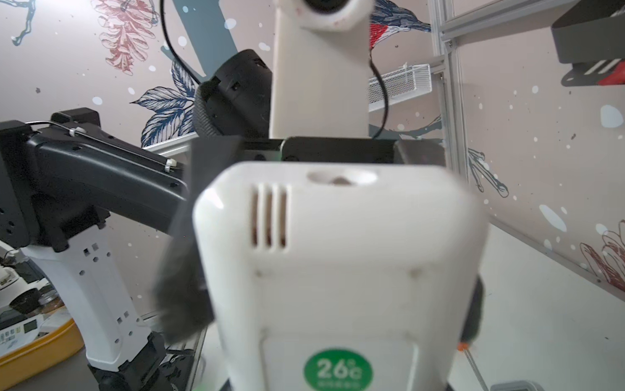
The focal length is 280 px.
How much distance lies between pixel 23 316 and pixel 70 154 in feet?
2.781

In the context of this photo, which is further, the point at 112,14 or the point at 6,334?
the point at 6,334

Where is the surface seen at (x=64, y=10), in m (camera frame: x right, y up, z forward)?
(-0.460, 0.322, 0.596)

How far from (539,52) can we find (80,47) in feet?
2.815

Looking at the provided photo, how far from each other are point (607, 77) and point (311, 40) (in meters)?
0.312

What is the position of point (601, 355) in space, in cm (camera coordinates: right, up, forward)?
(38.0, -19.6, 32.6)

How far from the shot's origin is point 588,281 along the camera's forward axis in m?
0.422

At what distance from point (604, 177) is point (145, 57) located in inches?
34.09

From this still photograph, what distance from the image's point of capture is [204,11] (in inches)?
24.47

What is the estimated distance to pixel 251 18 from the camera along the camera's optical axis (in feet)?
2.081

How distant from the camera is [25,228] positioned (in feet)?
0.950

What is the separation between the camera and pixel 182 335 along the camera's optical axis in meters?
0.066

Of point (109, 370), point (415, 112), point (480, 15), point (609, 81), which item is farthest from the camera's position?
point (415, 112)

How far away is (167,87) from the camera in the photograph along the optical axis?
653mm

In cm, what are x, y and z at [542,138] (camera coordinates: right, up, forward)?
(43.6, 10.0, 50.5)

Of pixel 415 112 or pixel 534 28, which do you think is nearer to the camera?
pixel 534 28

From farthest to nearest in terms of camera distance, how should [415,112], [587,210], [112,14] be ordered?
[415,112], [112,14], [587,210]

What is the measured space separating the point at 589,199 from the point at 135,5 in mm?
899

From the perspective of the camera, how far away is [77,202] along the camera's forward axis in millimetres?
332

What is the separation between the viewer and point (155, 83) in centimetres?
64.8

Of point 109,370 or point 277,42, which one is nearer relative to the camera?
point 277,42

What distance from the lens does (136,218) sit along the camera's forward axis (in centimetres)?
27.2

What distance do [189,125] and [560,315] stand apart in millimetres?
781
